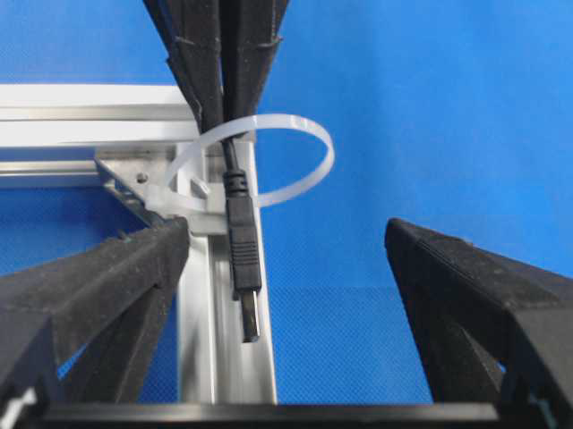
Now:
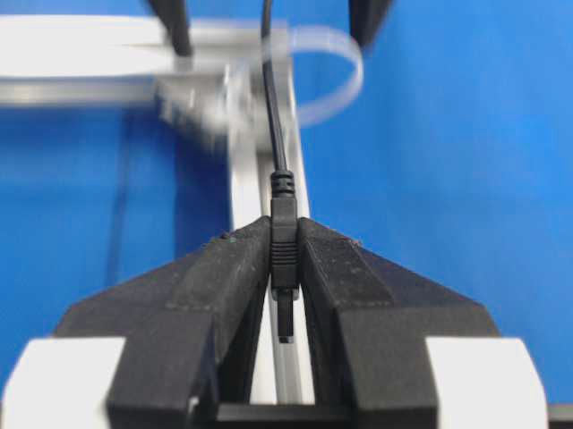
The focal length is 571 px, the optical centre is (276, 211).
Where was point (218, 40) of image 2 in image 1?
[171, 106]
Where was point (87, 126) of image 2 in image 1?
[18, 204]
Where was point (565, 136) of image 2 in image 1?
[565, 207]
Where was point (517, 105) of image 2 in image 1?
[511, 172]
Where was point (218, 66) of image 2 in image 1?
[170, 138]
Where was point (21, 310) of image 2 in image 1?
out of view
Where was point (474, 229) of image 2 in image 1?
hidden
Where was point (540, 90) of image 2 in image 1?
[536, 154]
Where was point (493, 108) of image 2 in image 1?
[485, 175]
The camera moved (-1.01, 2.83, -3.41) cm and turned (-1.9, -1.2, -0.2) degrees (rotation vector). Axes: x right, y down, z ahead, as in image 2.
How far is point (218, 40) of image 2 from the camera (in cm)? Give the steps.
In image 1: (171, 106)
Lens distortion: small
Corrected for the turn = (171, 106) rotated by (1.9, 1.2, 0.2) degrees = (183, 86)
Shift in y = 86 − 40 = 46 px
Pixels from centre = 86 − 211 = -125 px
Depth = (focal length × move down − pixels from centre × move ahead) / shift = (571 × 2.83 − (-125) × (-3.41)) / 46 = (1615.93 − 426.25) / 46 = 1189.68 / 46 = 25.9 cm
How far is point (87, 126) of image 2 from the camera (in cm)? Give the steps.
In image 1: (18, 204)
Lens distortion: small
Corrected for the turn = (18, 204) rotated by (1.9, 1.2, 0.2) degrees = (32, 184)
Shift in y = 184 − 126 = 58 px
Pixels from centre = 184 − 211 = -27 px
Depth = (focal length × move down − pixels from centre × move ahead) / shift = (571 × 2.83 − (-27) × (-3.41)) / 58 = (1615.93 − 92.07) / 58 = 1523.86 / 58 = 26.3 cm
